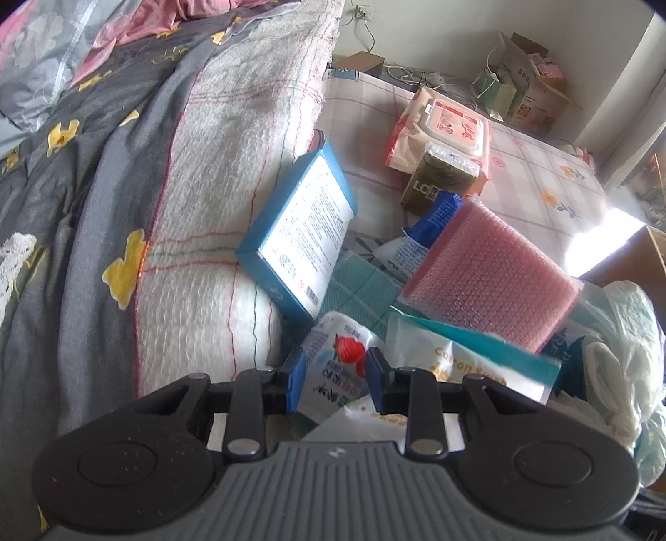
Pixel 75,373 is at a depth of 0.144 meters.
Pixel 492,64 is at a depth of 1.320 meters.
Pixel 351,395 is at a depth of 0.169 meters.
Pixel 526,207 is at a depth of 0.362 meters.
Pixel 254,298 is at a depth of 0.188 meters.
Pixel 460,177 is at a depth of 0.260 meters.
